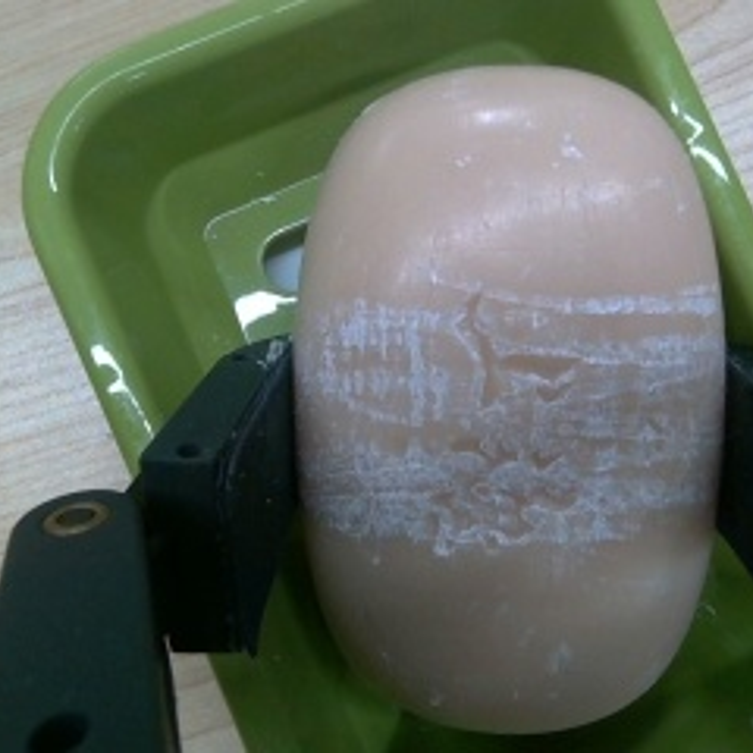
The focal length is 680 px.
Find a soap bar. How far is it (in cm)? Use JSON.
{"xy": [509, 340], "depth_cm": 7.1}
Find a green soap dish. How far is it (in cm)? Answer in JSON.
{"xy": [186, 133], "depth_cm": 10.0}
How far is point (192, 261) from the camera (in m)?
0.109
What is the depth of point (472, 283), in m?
0.071
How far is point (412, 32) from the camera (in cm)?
9.9
